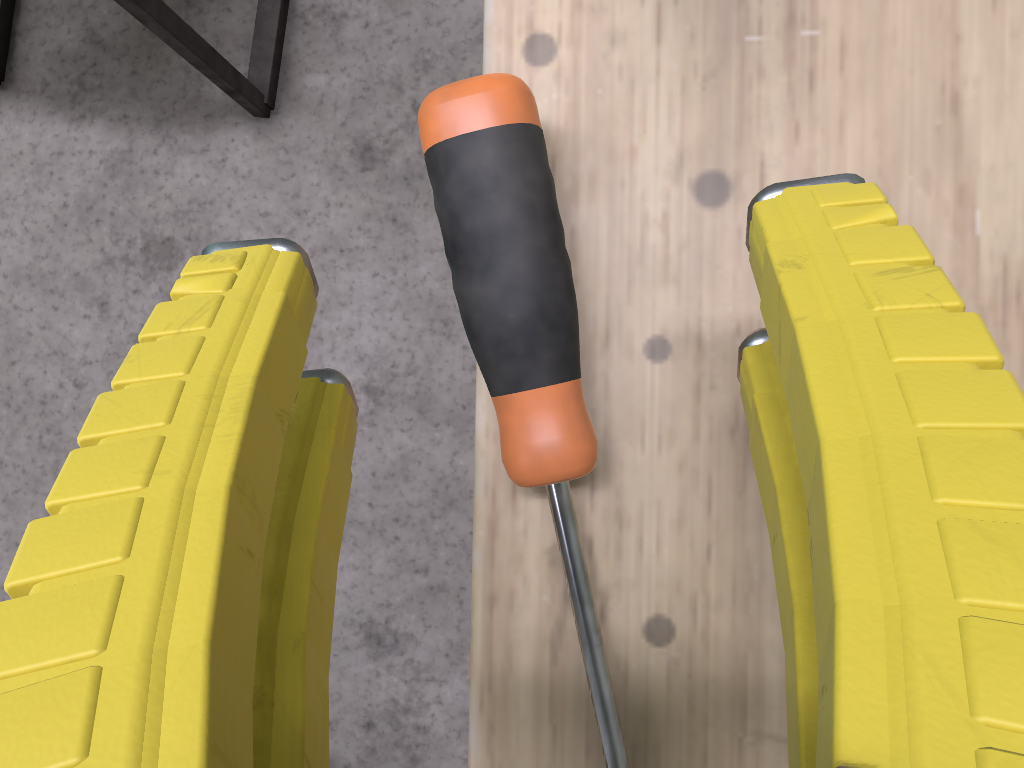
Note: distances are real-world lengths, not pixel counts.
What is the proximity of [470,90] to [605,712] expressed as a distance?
0.156 m

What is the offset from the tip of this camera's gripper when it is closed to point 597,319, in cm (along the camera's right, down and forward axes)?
(1.9, -0.6, 6.4)

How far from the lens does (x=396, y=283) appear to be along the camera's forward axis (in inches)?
44.76

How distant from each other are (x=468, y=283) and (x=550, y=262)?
0.065 ft

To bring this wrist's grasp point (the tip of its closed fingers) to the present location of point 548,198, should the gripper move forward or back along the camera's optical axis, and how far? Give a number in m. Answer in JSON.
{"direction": "forward", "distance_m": 0.038}

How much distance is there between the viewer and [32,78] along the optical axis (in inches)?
47.31

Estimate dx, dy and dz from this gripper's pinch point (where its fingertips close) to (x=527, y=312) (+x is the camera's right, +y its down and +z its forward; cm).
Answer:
(0.0, -0.6, 3.5)

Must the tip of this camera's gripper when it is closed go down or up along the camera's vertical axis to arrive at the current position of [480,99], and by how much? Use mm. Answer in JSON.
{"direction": "up", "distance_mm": 55}

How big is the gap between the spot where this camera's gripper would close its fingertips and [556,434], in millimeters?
45

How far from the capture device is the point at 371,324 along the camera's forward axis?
1.140m

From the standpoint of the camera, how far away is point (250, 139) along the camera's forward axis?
45.82 inches

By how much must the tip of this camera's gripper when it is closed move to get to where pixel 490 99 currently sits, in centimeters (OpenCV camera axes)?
(-0.9, -5.5, 3.3)

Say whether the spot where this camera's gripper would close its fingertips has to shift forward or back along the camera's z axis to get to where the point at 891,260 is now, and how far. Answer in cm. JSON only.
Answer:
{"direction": "back", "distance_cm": 3.9}

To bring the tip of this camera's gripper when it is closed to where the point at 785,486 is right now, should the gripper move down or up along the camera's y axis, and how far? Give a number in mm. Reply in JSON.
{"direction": "down", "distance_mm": 27}

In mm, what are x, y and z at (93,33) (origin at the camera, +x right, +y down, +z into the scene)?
(-643, -538, 1193)

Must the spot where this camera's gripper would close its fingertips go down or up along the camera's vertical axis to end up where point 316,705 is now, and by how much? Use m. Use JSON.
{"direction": "down", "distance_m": 0.055}

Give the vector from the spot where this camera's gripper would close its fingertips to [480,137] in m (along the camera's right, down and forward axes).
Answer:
(-0.011, -0.046, 0.033)

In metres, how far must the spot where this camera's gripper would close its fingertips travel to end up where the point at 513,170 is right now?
0.051

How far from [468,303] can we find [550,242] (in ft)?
0.079

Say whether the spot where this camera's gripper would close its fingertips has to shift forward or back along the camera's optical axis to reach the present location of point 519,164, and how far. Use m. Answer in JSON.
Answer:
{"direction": "forward", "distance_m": 0.034}
